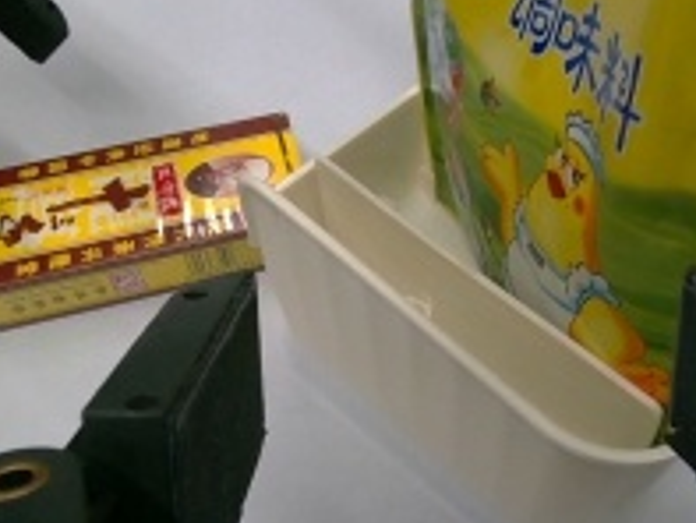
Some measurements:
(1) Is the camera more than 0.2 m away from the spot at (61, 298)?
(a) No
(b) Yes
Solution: b
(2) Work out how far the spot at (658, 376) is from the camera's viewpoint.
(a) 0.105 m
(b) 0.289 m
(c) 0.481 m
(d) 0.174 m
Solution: d
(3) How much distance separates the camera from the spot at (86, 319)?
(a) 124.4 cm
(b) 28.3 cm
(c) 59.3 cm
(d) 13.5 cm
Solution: b
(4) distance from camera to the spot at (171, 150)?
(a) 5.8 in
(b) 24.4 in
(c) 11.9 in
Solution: c
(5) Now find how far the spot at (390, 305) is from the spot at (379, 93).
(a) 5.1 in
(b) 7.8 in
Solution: b
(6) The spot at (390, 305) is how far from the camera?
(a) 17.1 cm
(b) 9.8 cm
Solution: a
